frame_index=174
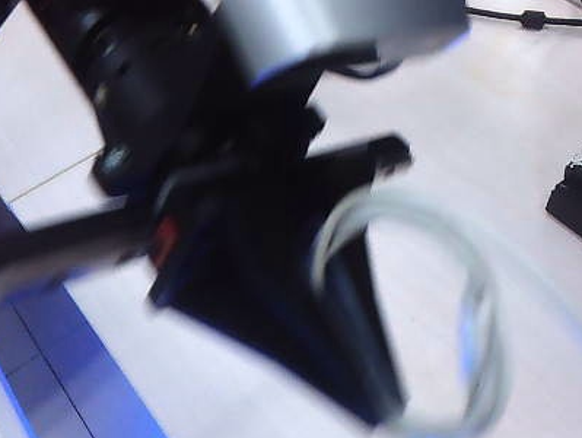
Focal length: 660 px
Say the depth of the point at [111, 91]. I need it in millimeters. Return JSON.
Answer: {"estimate_mm": 223}
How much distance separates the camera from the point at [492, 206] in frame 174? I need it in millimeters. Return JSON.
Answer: {"estimate_mm": 518}
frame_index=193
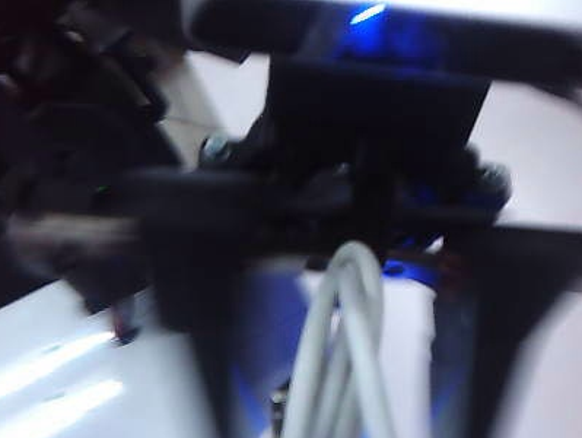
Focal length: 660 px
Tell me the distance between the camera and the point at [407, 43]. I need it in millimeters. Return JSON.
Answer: {"estimate_mm": 103}
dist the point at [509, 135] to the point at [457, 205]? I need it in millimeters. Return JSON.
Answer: {"estimate_mm": 428}
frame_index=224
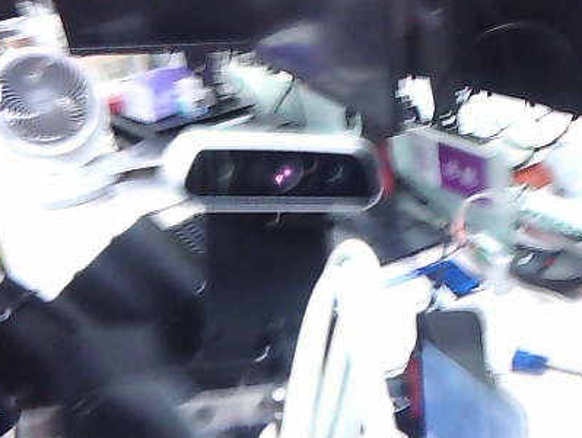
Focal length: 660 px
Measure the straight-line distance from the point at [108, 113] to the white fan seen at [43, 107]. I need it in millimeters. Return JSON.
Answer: {"estimate_mm": 136}
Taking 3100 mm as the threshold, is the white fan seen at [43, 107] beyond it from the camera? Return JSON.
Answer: {"estimate": false}
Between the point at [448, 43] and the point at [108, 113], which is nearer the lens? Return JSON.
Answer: {"estimate": "point at [448, 43]"}
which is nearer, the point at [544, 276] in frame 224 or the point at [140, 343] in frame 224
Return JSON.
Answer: {"estimate": "point at [140, 343] in frame 224"}
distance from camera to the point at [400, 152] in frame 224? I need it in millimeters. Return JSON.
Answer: {"estimate_mm": 1069}
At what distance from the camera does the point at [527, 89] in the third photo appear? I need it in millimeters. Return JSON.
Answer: {"estimate_mm": 907}
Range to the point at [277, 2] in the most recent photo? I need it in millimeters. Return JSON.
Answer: {"estimate_mm": 1025}
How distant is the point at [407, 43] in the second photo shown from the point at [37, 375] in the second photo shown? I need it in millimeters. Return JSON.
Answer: {"estimate_mm": 557}
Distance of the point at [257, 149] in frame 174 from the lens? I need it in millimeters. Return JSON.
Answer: {"estimate_mm": 207}
